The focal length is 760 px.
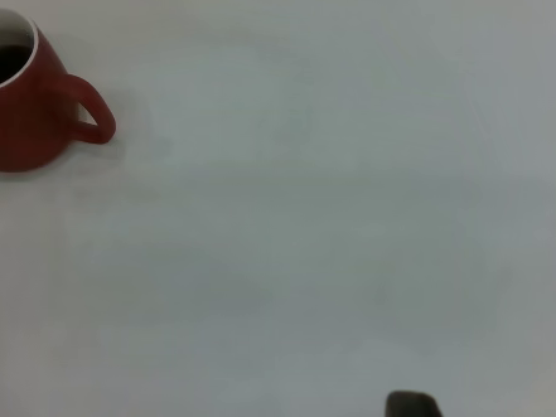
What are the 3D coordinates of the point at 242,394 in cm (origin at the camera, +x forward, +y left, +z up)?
(48.1, 2.2, -11.8)

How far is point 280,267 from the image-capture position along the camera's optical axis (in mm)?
526

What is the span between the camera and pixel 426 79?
2.008 feet

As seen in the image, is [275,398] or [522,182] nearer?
[275,398]

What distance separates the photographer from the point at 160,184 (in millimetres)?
564

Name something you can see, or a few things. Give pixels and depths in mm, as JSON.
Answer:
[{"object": "cup", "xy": [6, 114], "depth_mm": 517}]

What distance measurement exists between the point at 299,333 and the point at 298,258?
5.5 cm

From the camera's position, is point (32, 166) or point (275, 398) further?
point (32, 166)

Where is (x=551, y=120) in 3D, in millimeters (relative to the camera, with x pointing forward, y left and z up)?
(590, -209, 67)

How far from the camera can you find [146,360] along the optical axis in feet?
1.619

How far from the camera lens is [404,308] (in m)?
0.510

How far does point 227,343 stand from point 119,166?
6.46 inches

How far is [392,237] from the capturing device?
1.764 ft

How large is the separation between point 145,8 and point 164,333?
0.296 meters

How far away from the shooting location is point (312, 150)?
0.578m

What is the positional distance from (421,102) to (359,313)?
0.614 ft

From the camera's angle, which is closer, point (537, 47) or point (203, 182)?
point (203, 182)

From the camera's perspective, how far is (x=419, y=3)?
25.83 inches
